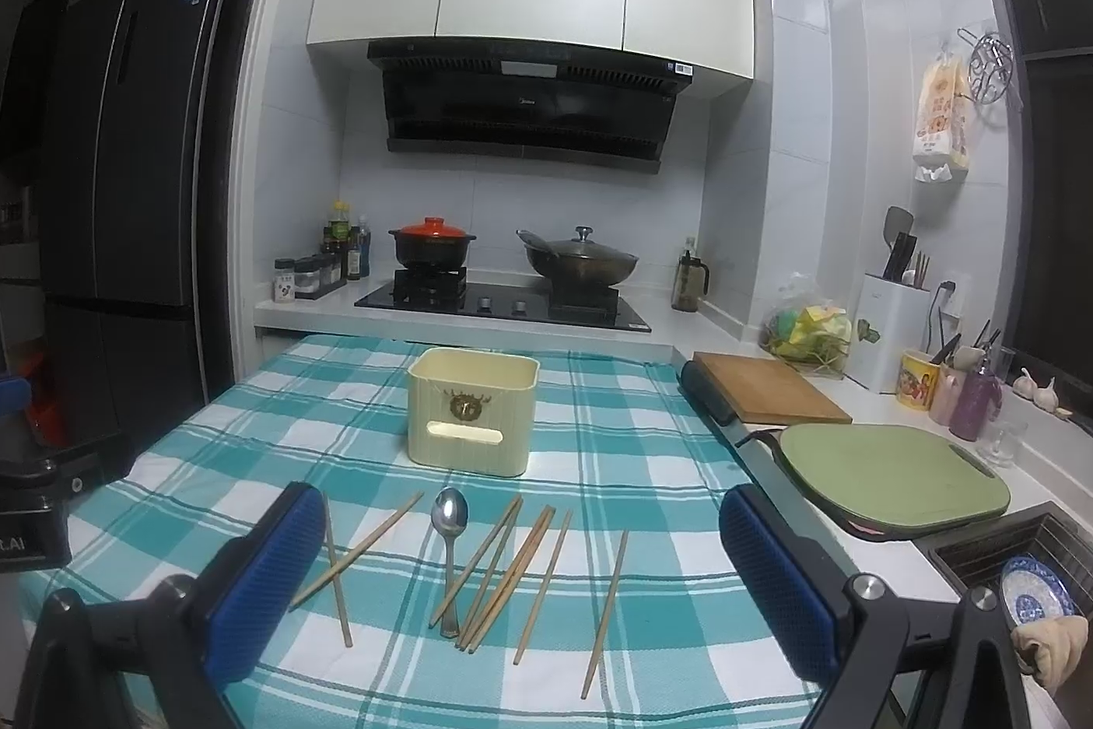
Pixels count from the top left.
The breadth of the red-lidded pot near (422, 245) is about 8 inches.
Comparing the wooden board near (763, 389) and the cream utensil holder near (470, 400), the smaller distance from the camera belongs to the cream utensil holder.
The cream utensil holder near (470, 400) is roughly 6 inches across.
